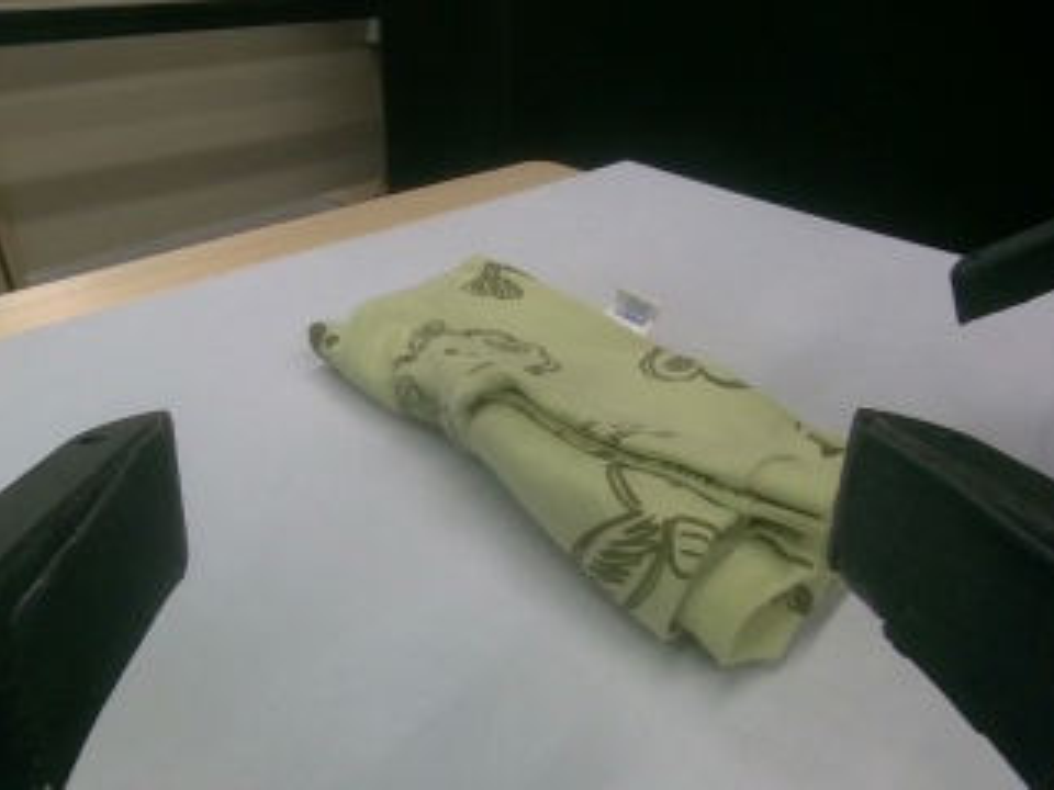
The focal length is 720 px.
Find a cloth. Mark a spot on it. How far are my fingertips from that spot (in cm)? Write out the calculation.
Where the fingertips would meet: at (492, 441), depth: about 11.4 cm
Cloth: at (591, 439), depth: about 24.3 cm
Forward = object depth - fingertip depth = 24.3 - 11.4 = 12.9 cm
Right of the fingertips: about 4.4 cm
Down from the fingertips: about 0.8 cm
Straight-line distance = sqrt(forward^2 + right^2 + down^2) = sqrt(12.9^2 + 4.4^2 + 0.8^2) = 13.7 cm
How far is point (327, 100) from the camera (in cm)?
167.3
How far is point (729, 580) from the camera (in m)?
0.206
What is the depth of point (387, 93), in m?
1.362
